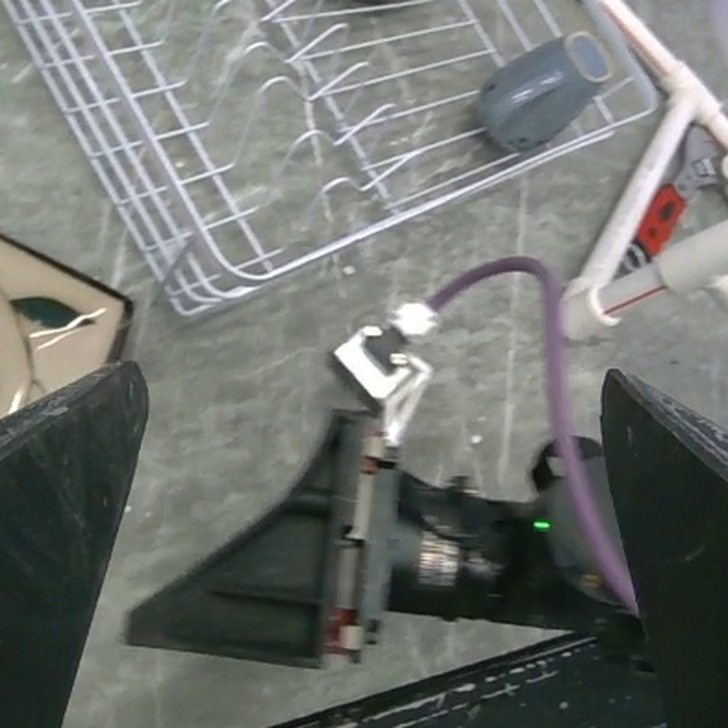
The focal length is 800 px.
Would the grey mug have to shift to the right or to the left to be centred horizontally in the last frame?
left
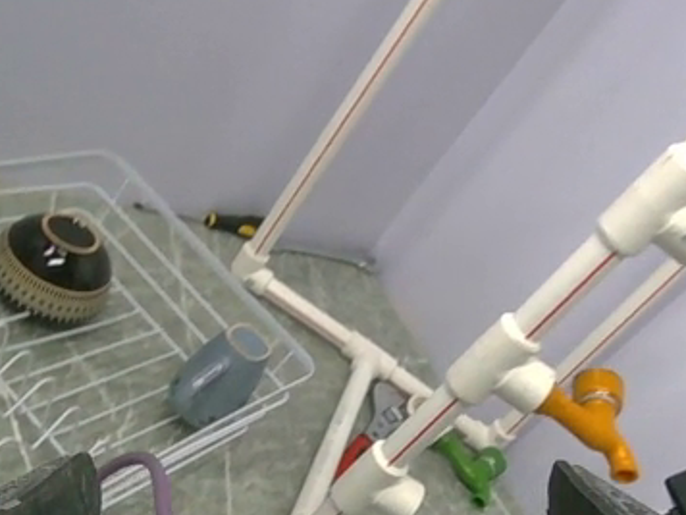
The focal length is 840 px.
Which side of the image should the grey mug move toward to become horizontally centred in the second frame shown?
right
